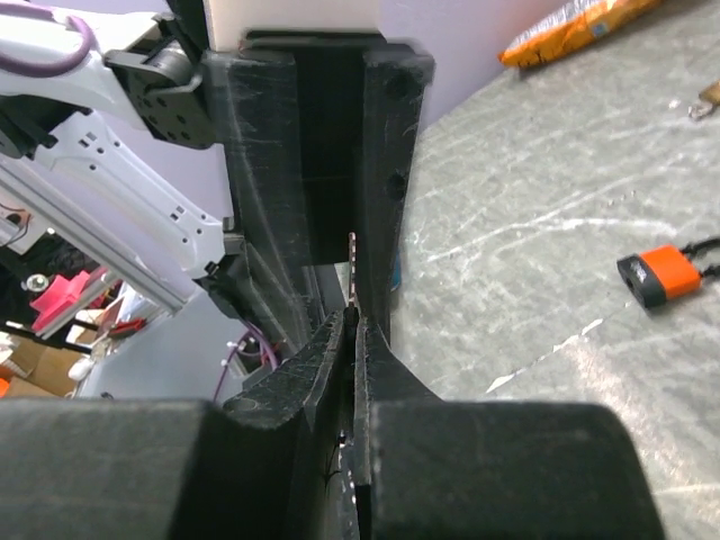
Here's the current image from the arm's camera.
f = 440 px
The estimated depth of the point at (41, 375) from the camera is 83.6 inches.
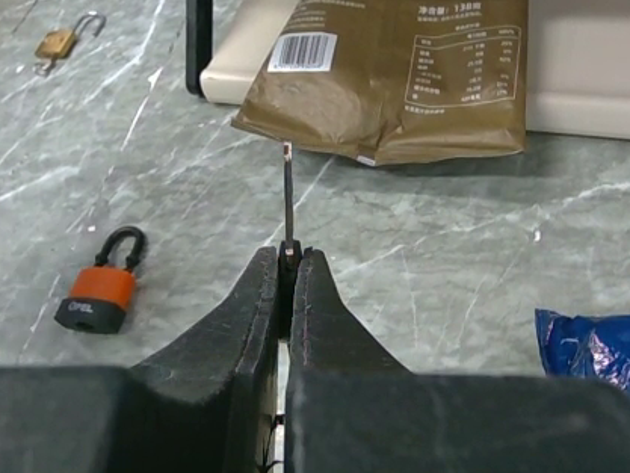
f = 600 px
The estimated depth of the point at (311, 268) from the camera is 5.0 inches.
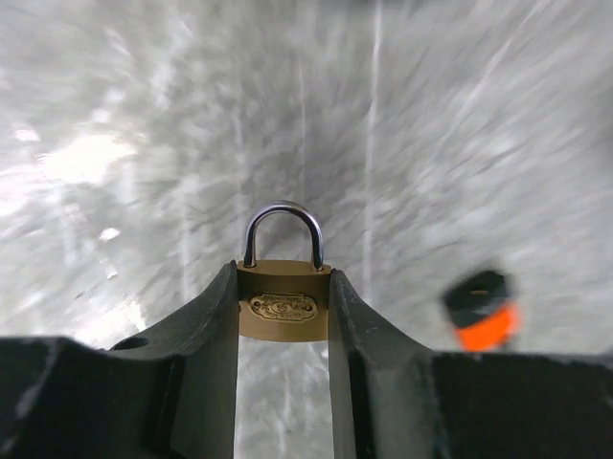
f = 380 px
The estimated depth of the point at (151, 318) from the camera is 7.8 inches.
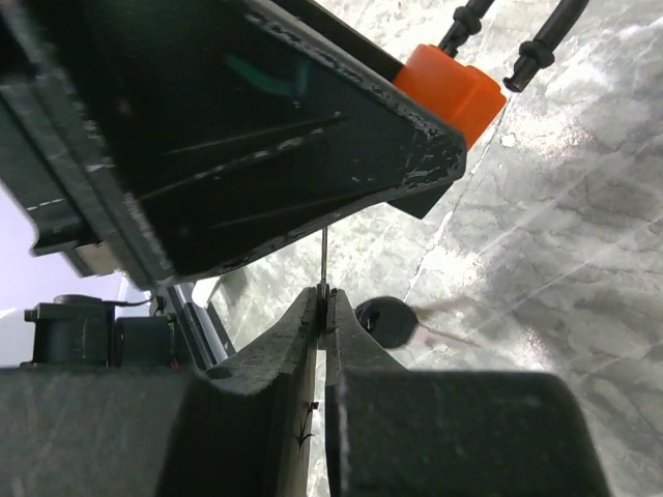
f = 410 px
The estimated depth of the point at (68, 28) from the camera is 2.4 inches.
